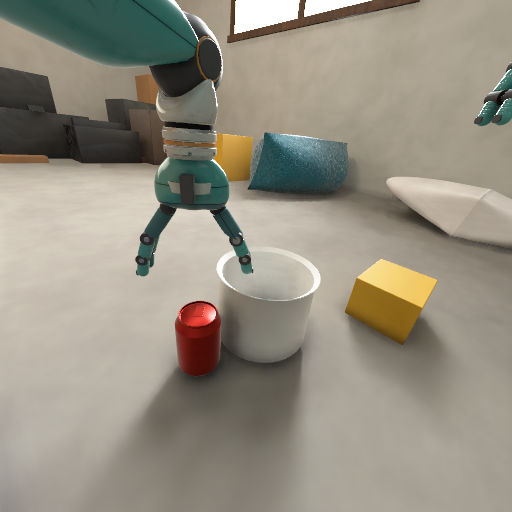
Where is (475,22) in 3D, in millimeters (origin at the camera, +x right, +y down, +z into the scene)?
(1363, -1450, 1427)

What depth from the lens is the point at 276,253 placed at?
1.645ft

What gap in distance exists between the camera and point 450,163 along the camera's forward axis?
1.684 metres

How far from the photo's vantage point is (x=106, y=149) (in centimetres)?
217.7

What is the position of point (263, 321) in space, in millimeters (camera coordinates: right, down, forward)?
(12, 104, 366)

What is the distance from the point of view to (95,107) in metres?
3.131

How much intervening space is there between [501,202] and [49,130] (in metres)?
3.327

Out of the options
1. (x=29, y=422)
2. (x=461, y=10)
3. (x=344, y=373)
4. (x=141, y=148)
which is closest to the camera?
(x=29, y=422)

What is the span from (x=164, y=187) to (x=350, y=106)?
2.312 m

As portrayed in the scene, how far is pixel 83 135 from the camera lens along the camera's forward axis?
2.015 m

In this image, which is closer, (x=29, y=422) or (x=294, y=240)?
(x=29, y=422)

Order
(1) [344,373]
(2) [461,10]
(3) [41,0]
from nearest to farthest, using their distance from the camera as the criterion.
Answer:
(3) [41,0], (1) [344,373], (2) [461,10]

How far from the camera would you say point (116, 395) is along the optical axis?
1.101 ft

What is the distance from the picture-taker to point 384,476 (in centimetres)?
28.2

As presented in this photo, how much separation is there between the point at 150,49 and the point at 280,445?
0.438m

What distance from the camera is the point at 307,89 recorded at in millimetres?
2190

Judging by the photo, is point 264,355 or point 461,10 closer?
point 264,355

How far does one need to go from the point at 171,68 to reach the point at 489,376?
0.684m

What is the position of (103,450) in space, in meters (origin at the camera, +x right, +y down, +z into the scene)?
(-0.184, 0.235, 0.278)

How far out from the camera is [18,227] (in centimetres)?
79.5

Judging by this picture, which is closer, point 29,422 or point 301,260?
point 29,422

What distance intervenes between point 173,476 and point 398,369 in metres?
0.394

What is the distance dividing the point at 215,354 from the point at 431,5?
2.484 metres
